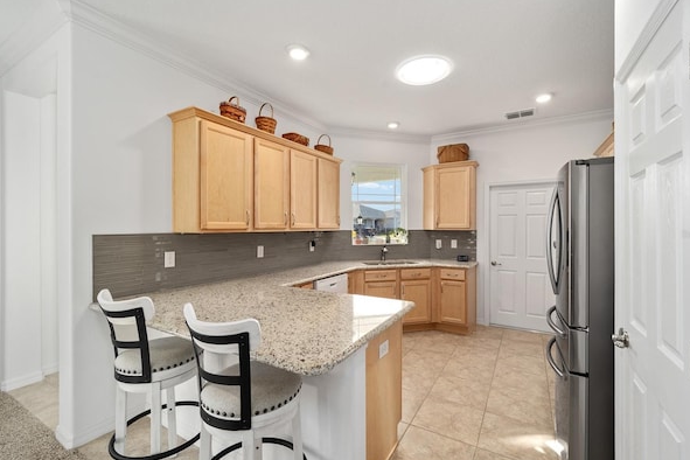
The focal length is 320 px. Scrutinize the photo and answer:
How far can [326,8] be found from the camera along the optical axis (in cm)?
212

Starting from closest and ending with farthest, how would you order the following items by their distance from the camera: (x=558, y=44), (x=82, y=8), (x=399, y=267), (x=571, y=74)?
(x=82, y=8), (x=558, y=44), (x=571, y=74), (x=399, y=267)

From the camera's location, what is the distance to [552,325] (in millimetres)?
2017

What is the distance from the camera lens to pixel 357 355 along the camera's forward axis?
1.45m

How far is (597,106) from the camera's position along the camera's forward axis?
3.73m

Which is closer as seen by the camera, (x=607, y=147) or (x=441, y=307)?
(x=607, y=147)

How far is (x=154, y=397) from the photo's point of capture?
5.12 ft

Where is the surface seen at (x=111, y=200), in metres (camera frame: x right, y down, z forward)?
(-1.67, -0.21, 2.29)

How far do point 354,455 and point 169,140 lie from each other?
2616 millimetres

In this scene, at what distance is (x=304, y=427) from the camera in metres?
1.59

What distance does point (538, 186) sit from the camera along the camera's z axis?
433 centimetres

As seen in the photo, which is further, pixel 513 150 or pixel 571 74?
pixel 513 150

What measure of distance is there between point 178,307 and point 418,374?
228 cm

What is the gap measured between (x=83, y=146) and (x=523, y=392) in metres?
3.86

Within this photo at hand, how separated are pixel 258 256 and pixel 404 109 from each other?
2486 millimetres

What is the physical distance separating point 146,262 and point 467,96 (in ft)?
11.5

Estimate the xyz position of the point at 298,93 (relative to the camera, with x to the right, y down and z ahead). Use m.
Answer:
(-0.51, -1.48, 3.48)

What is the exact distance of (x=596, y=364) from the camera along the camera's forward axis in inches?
65.3

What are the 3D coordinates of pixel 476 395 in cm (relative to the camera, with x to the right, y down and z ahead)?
(113, 141, 268)

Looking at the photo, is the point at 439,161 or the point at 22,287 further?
the point at 439,161

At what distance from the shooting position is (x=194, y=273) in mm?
2834

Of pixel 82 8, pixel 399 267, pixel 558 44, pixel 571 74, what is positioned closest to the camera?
pixel 82 8

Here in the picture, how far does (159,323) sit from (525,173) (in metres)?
4.58
